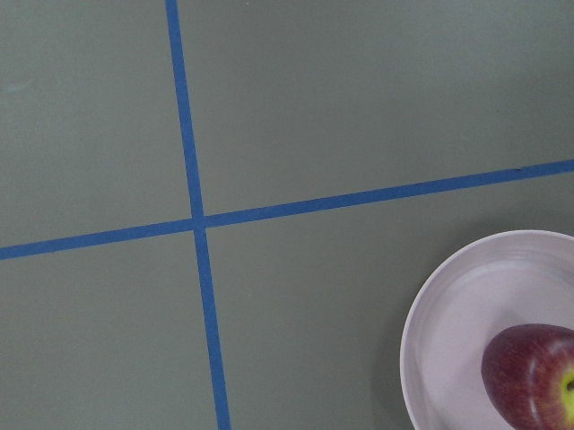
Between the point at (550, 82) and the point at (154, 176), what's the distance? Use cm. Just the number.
34.6
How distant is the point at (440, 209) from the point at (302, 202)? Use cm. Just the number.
11.4
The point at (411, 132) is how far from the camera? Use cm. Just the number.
35.1
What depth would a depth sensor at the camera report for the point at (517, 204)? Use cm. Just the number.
34.2
